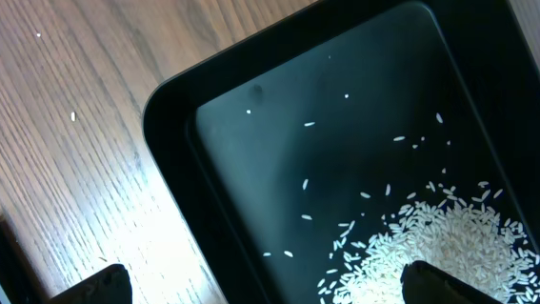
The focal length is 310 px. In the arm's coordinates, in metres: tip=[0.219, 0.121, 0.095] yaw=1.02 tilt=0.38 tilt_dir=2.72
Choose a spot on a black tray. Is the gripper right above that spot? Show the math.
Black tray: at (426, 56)
Spot straight below the gripper: (270, 211)
Gap right in the picture ≈ 0.090 m
Gap up in the picture ≈ 0.095 m
Picture right, in the arm's axes = (cos(yaw), sin(yaw)) = (cos(1.02), sin(1.02)) = (0.523, 0.852)
Picture up, in the arm's axes = (-sin(yaw), cos(yaw)) = (-0.852, 0.523)
Move = gap right × picture right + gap up × picture up = 0.090 × (0.523, 0.852) + 0.095 × (-0.852, 0.523) = (-0.034, 0.126) m
Goal = tip + move = (0.219, 0.121) + (-0.034, 0.126) = (0.185, 0.247) m
Distance to move = √((-0.034)² + 0.126²) = 0.131 m
Lined up (within 0.02 m)? 0.131 ≥ 0.02, so no
